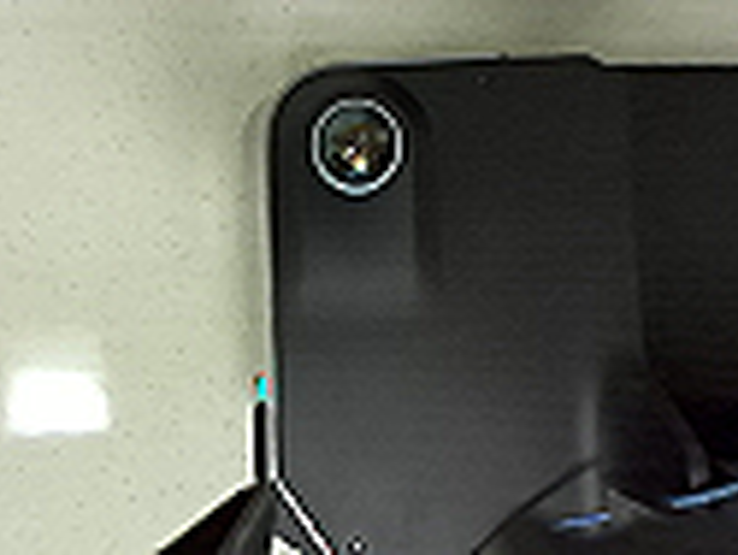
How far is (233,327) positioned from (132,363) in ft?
0.394

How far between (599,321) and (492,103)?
0.150m

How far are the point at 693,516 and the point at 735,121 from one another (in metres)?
0.287

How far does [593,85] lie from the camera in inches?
13.52

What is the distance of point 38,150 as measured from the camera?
1.898 feet

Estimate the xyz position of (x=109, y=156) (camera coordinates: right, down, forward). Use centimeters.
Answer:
(-28.9, -13.5, 58.5)

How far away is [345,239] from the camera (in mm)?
320

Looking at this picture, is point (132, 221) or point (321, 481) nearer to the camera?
point (321, 481)

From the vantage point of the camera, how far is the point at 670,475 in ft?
0.994

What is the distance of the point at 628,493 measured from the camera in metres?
0.310

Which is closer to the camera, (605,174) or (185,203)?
(605,174)

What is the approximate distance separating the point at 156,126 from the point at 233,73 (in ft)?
0.342

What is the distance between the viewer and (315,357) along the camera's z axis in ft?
1.035

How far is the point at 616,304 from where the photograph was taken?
0.337 m

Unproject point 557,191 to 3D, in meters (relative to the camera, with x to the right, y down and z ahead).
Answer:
(0.117, -0.053, 0.337)

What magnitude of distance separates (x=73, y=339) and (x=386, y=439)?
1.446 feet

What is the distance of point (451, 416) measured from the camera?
1.053 ft

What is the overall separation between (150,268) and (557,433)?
1.512 feet

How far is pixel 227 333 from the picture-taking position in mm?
606

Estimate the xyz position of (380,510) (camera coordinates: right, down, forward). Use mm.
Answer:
(7, 136, 313)

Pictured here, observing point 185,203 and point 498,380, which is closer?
point 498,380
